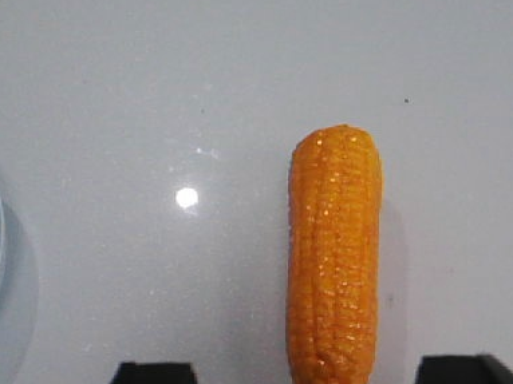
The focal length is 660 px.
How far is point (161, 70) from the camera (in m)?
0.385
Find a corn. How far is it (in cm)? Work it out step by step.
Position in the image: (336, 167)
Endpoints: (289, 272), (377, 274)
Apparent size = √((377 - 289)² + (274 - 272)²) = 88 px
Real size ≈ 3.7 cm
Distance = focal length × real size / apparent size = 660 × 3.7 / 88 = 27.8 cm
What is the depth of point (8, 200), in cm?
35.3
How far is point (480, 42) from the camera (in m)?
0.376
